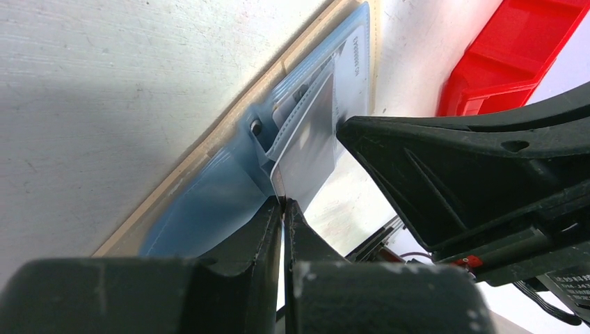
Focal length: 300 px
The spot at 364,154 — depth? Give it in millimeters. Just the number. 163
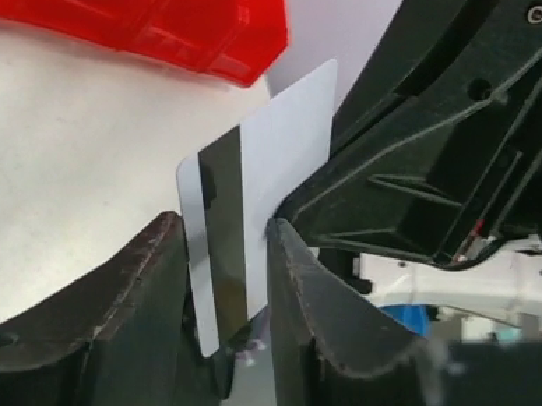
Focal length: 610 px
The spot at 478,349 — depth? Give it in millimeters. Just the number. 33
